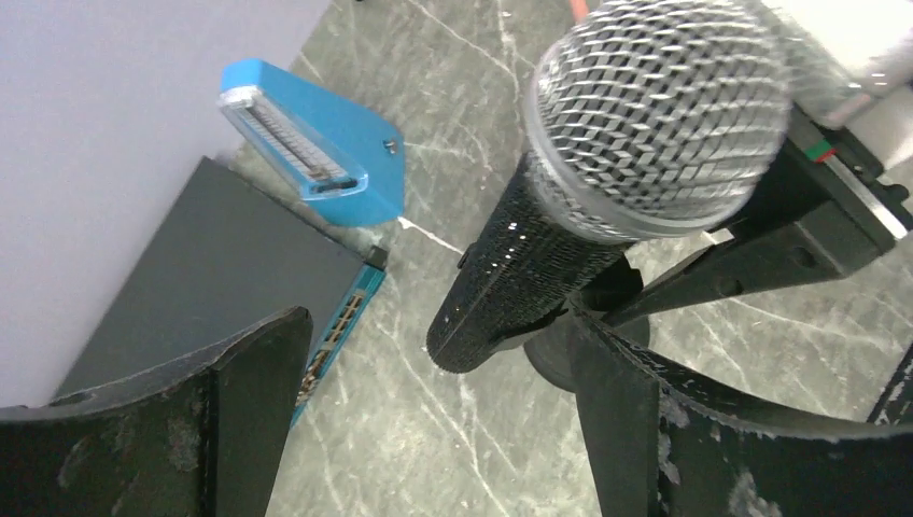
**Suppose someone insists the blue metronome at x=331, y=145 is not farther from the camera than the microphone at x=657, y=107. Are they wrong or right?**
wrong

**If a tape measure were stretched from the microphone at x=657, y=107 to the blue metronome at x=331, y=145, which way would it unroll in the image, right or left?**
left

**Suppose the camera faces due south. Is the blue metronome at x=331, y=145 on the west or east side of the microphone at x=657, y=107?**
east

